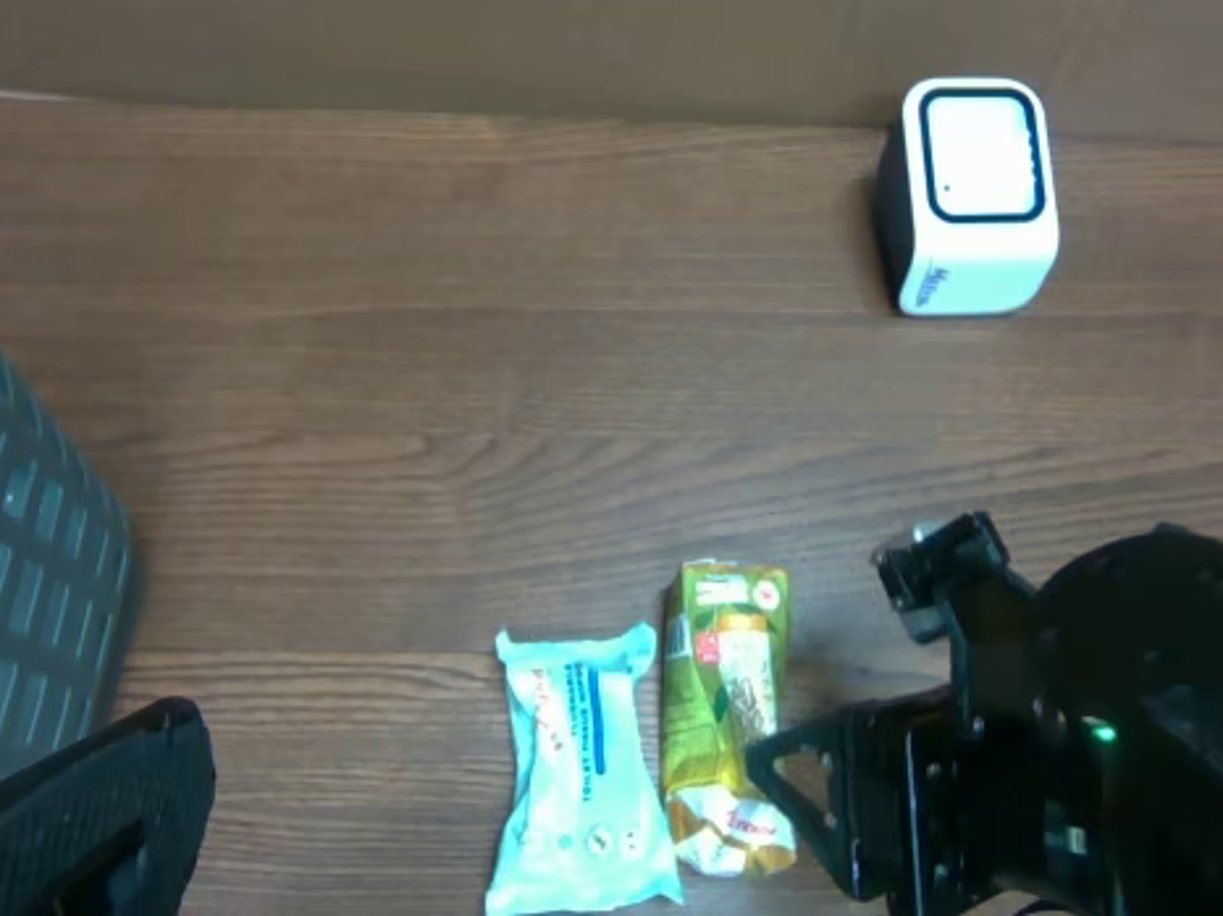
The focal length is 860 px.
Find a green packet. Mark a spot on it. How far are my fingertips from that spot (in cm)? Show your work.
Where the fingertips would meet: pixel (636, 748), depth ≈ 9.5 cm
Green packet: pixel (730, 599), depth ≈ 39.9 cm
Ahead = object depth − fingertip depth = 39.9 − 9.5 = 30.4 cm
Right of the fingertips ≈ 4.1 cm
Down from the fingertips ≈ 3.8 cm
Straight-line distance = √(ahead² + right² + down²) = √(30.4² + 4.1² + 3.8²) = 30.9 cm
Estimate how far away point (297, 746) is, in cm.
40.2
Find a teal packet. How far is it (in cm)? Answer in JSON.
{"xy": [583, 862], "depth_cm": 36.6}
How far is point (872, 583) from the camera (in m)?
0.457
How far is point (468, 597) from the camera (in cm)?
43.9
